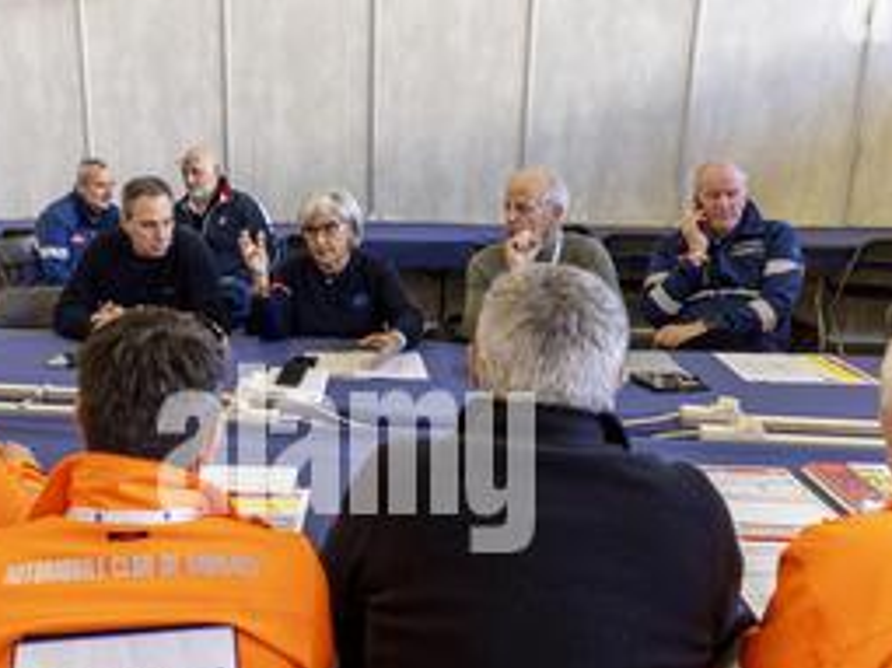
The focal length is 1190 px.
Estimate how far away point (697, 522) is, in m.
1.275
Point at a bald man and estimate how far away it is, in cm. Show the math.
Position in the image: (725, 271)
Edge pixels: (718, 351), (729, 162)
Apparent span = sqrt((729 - 718)^2 + (351 - 162)^2) = 189 px
Actual span: about 57.9 cm
Distance = focal length * actual span / apparent span = 1190 * 57.9 / 189 = 364.6 cm
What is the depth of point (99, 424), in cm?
142.8
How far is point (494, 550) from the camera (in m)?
1.264
